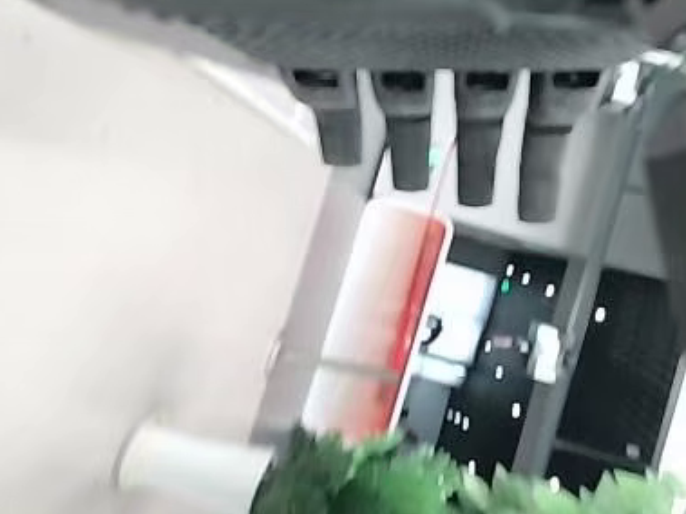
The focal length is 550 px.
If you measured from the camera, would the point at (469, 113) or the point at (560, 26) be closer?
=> The point at (560, 26).
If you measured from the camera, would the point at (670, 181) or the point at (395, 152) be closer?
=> The point at (670, 181).
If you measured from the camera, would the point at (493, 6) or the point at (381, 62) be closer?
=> The point at (493, 6).
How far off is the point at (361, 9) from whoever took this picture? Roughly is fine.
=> Roughly 70 millimetres.
